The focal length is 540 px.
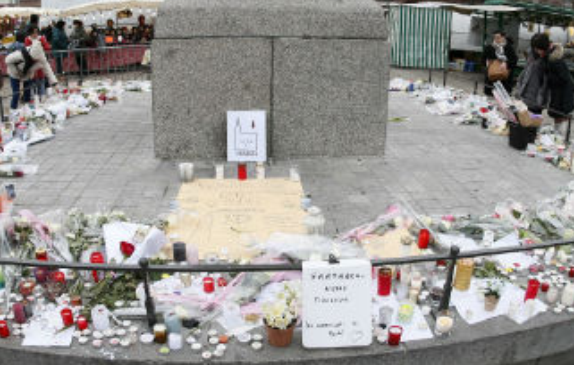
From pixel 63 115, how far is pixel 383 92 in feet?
19.1

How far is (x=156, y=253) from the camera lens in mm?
4547

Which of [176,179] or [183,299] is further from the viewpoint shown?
[176,179]

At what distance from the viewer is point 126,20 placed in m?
28.9

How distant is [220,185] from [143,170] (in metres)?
1.14

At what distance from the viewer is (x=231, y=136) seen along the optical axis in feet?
21.6

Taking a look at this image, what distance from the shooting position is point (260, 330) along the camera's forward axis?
3707 mm

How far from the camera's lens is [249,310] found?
388cm

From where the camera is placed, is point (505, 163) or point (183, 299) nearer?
point (183, 299)

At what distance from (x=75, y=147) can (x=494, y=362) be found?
242 inches

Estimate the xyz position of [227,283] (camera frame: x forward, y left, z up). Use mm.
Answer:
(4194, 447, -742)

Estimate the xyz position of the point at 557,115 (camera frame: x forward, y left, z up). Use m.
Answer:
(8.80, -4.37, 1.11)

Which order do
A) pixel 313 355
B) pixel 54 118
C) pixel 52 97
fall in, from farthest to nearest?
pixel 52 97 > pixel 54 118 > pixel 313 355

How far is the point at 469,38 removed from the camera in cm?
2549

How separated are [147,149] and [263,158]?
6.30 ft

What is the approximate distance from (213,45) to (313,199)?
2269 millimetres

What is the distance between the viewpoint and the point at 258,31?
6.45 meters

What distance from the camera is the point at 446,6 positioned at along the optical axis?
880 inches

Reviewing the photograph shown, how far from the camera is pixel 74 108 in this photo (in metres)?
9.86

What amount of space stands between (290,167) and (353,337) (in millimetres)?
3400

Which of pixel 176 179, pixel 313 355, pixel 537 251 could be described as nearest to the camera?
pixel 313 355

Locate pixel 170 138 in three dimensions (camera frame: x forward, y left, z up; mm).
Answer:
(6765, 1465, 564)

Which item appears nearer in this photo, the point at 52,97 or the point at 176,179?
the point at 176,179
